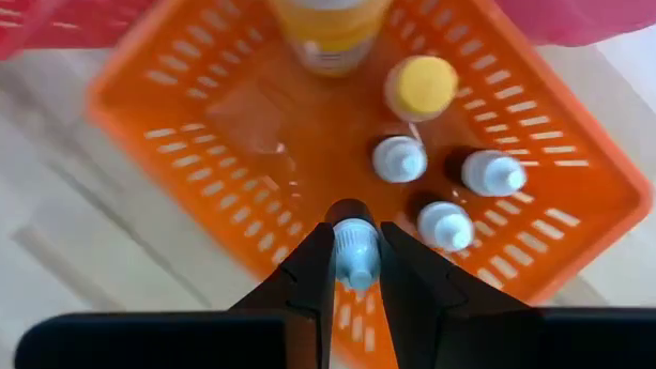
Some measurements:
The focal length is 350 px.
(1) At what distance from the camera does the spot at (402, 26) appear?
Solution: 0.143 meters.
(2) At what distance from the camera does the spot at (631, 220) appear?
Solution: 0.109 meters.
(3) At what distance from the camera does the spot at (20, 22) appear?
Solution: 0.105 meters.
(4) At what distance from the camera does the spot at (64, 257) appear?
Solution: 0.178 meters.
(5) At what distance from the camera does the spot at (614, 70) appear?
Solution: 0.157 meters.
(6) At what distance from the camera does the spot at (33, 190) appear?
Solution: 0.173 meters.
